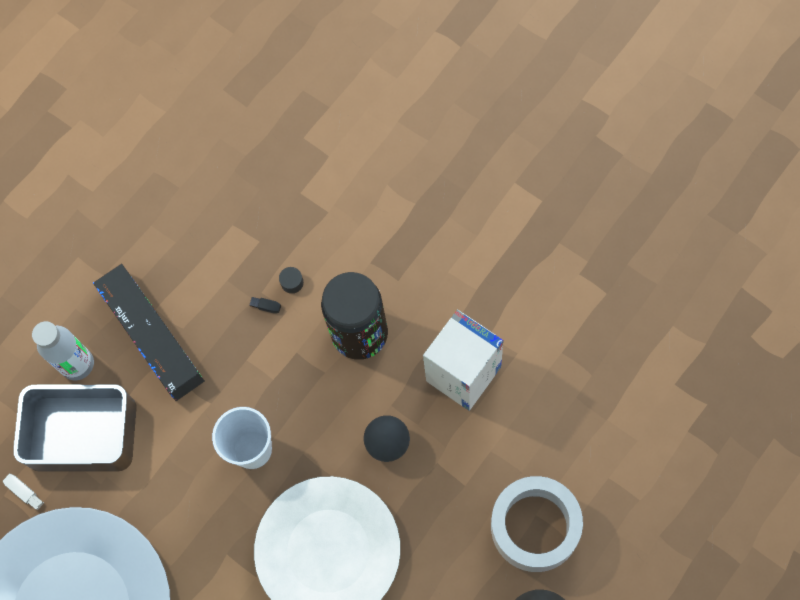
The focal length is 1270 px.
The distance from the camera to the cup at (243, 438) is 1.6 meters.
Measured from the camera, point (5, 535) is 1.5 meters away.
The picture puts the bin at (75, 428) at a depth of 1.6 meters.
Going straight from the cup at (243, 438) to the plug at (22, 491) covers 0.3 meters.
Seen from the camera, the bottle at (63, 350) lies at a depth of 1.5 meters.
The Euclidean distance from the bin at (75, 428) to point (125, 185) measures 0.3 meters.
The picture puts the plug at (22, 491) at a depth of 1.6 meters.
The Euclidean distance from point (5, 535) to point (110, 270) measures 0.4 meters.
